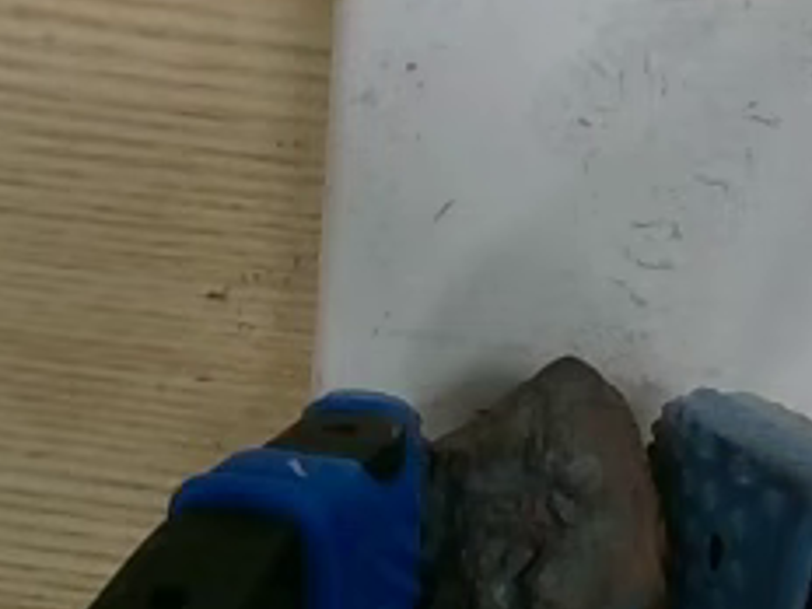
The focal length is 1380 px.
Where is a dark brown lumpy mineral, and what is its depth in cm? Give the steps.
Pixel: (540, 523)
Endpoints: (424, 527), (661, 541)
Size in the image = sqrt((661 - 424)**2 + (541 - 527)**2) = 237 px
Physical size ~ 2.3 cm
Depth = focal length * physical size / size in the image = 1380 * 2.3 / 237 = 13.4 cm
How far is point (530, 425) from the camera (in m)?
0.124
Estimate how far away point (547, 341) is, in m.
0.117
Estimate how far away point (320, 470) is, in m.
0.116
